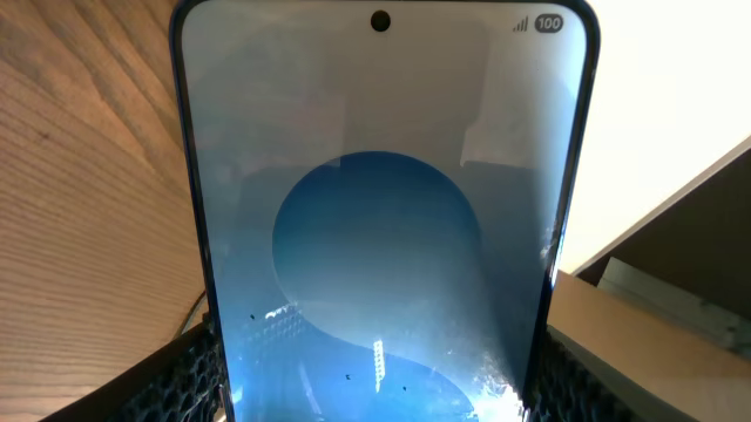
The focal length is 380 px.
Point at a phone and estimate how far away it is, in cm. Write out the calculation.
Location: (384, 115)
Opposite edges: (195, 210), (566, 212)
Size in the image = √((566 - 195)² + (212 - 210)²) = 371 px
Real size ≈ 7.4 cm
Depth = focal length × real size / size in the image = 380 × 7.4 / 371 = 7.6 cm
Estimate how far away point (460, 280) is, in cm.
8.0
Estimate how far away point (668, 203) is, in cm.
52.6
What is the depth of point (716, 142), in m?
0.40
